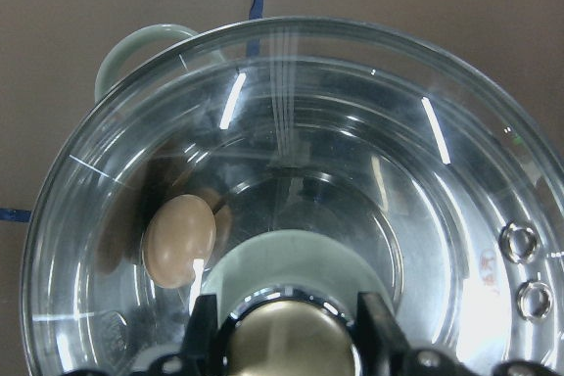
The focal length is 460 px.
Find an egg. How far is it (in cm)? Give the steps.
Location: (179, 237)
Edge pixels: (153, 279), (204, 202)
Apparent span = √((204 − 153)² + (279 − 202)²) = 92 px
Actual span ≈ 5.4 cm
Depth = focal length × actual span / apparent span = 460 × 5.4 / 92 = 27.0 cm
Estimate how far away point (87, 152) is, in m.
0.211
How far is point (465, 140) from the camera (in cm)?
21.0
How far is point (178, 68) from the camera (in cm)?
20.8
